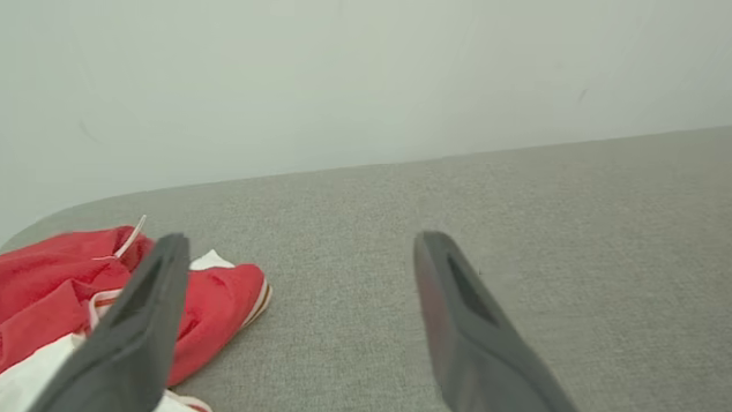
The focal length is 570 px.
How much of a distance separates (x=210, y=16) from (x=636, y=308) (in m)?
0.519

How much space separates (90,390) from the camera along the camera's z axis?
7.0 centimetres

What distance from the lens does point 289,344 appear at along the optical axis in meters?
0.291

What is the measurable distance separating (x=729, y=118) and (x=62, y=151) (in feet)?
2.658

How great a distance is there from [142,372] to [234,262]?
11.65 inches

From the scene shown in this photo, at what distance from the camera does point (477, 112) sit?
686mm

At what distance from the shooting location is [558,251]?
34.5cm

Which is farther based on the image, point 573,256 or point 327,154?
point 327,154

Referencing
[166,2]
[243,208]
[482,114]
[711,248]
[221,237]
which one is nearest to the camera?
[711,248]

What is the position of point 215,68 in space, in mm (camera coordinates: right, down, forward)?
(-175, -160, 641)

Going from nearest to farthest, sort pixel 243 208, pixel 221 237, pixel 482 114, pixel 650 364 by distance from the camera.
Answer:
pixel 650 364, pixel 221 237, pixel 243 208, pixel 482 114

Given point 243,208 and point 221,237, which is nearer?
point 221,237

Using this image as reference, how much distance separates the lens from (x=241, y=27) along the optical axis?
2.051ft

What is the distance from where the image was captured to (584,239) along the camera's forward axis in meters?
0.355

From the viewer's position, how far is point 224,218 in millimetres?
435

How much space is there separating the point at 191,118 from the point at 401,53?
0.847 feet

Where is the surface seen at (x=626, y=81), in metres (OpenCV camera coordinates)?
(0.297, -0.143, 0.685)

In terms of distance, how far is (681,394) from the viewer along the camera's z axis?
0.252 metres

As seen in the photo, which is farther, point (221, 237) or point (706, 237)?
point (221, 237)

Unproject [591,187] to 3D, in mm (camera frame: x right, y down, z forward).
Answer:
(159, -13, 419)

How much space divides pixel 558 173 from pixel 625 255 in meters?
0.123

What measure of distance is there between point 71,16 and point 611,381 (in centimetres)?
63.5

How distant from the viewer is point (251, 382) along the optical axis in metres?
0.270
